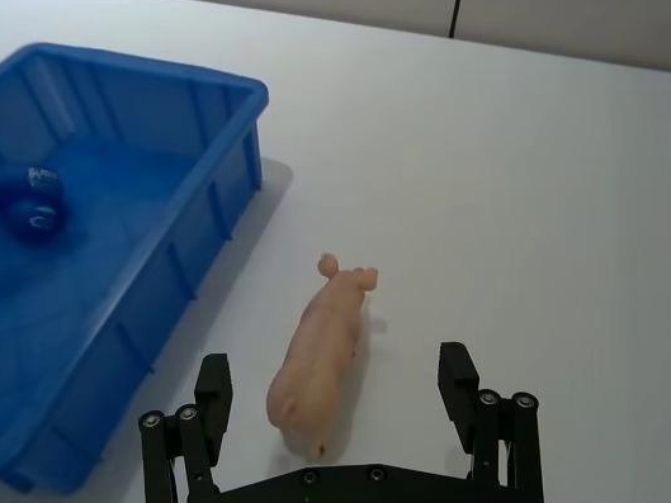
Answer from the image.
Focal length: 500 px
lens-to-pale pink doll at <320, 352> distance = 21.6 cm
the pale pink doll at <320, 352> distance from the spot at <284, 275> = 9.3 cm
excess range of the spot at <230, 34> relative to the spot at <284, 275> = 17.8 cm
